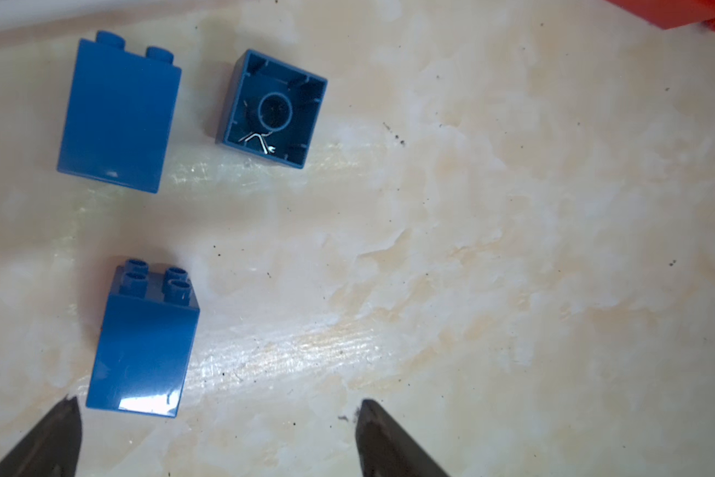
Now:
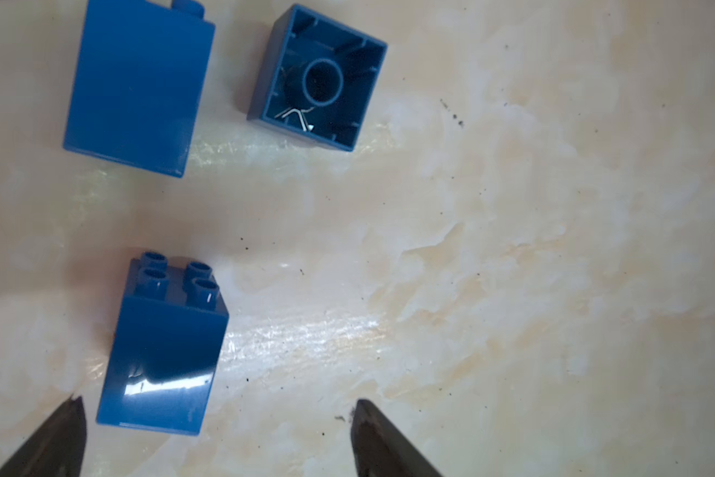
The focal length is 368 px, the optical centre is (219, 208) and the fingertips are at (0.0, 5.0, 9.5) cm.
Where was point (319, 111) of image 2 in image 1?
[276, 135]
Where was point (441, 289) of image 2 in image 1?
[394, 288]
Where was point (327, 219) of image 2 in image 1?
[289, 228]
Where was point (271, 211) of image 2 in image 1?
[240, 221]
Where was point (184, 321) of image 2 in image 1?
[162, 316]
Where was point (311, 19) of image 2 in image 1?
[263, 61]
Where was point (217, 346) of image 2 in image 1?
[191, 337]
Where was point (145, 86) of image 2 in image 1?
[125, 119]
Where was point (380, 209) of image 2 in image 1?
[335, 218]
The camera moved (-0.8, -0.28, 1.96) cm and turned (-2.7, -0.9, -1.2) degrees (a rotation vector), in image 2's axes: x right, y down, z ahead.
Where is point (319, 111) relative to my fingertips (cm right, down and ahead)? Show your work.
Same point in image 1: (276, 135)
Lens distortion: small
With the camera's turn undone = (276, 135) rotated by (2.7, 0.9, 1.2) degrees = (284, 118)
Shift in x = 284 − 319 = -35 px
Pixels from centre = 284 − 219 = 65 px
Depth = (focal length × move right − pixels from centre × move ahead) / shift = (368 × (-0.8) − 65 × 1.96) / (-35) = (-294.4 − 127.4) / (-35) = -421.8 / (-35) = 12.1 cm
Right of the camera ≈ 3.3 cm
Down from the camera ≈ -3.0 cm
Offset = (right, down, depth) − fingertips = (3.3, -3.0, 12.1) − (0.0, 5.0, 9.5) = (3.3, -8.0, 2.6) cm
Between the fingers? no
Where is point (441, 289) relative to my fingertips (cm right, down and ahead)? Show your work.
Same point in image 1: (394, 288)
Lens distortion: small
With the camera's turn undone = (394, 288) rotated by (2.7, 0.9, 1.2) degrees = (398, 274)
Shift in x = 398 − 441 = -43 px
Pixels from centre = 398 − 219 = 179 px
Depth = (focal length × move right − pixels from centre × move ahead) / shift = (368 × (-0.8) − 179 × 1.96) / (-43) = (-294.4 − 350.84) / (-43) = -645.24 / (-43) = 15.0 cm
Right of the camera ≈ 9.1 cm
Down from the camera ≈ 3.1 cm
Offset = (right, down, depth) − fingertips = (9.1, 3.1, 15.0) − (0.0, 5.0, 9.5) = (9.1, -1.9, 5.5) cm
Between the fingers? no
